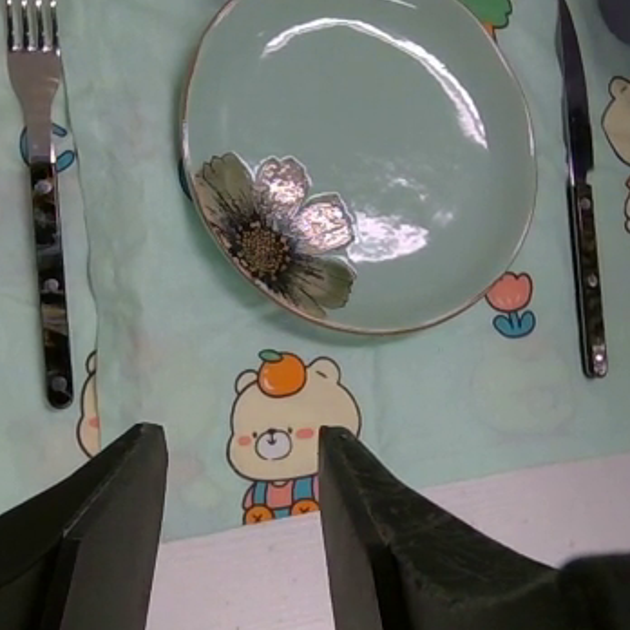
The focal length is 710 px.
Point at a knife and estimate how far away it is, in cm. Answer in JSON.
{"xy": [576, 114], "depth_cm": 42.2}
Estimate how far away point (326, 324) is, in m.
0.359
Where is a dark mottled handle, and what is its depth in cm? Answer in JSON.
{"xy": [46, 192], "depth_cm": 33.3}
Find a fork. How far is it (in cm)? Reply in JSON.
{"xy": [33, 29], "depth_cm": 33.8}
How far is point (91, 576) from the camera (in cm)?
9.0
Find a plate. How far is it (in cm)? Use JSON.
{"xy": [359, 138], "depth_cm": 38.2}
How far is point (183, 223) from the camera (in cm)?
35.3
